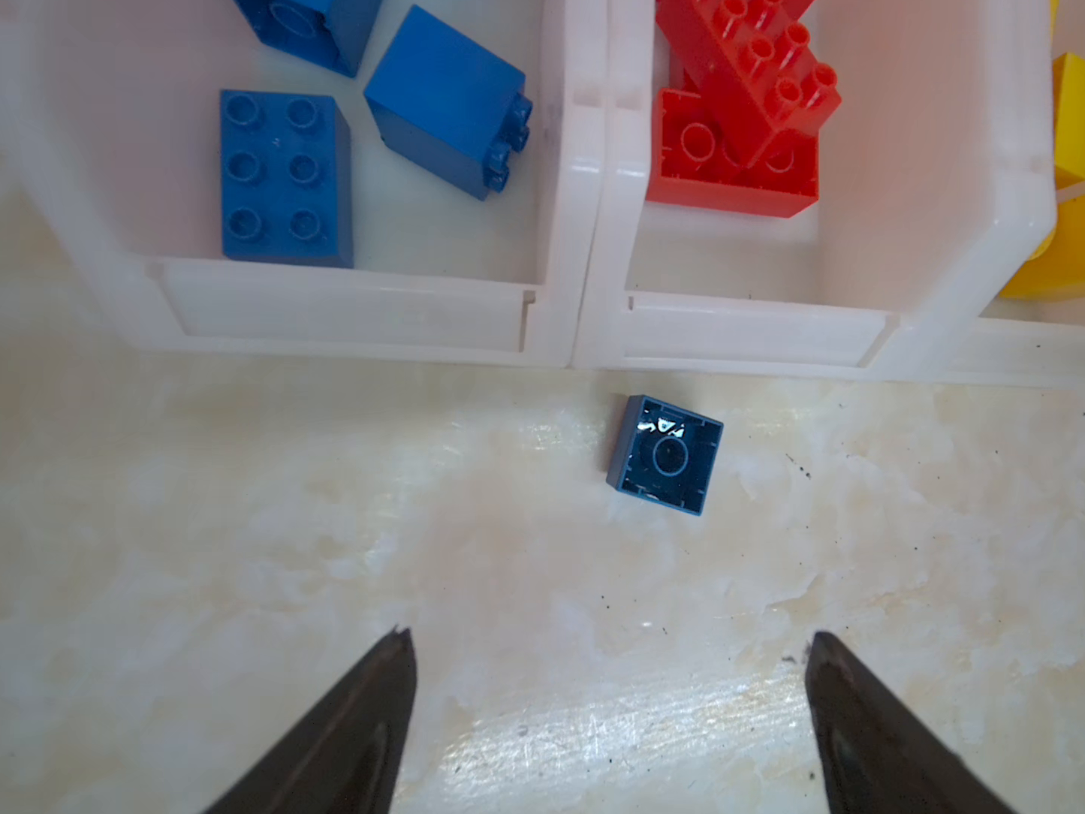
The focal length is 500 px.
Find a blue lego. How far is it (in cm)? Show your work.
Pixel: (662, 457)
Edges: (651, 500), (679, 408)
Span in pixels = √((679 - 651)² + (500 - 408)²) = 96 px
Physical span ≈ 3.2 cm
Depth = focal length · physical span / span in pixels = 500 · 3.2 / 96 = 16.7 cm
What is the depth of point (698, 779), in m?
0.190
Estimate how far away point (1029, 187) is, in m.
0.149
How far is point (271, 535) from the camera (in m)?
0.164
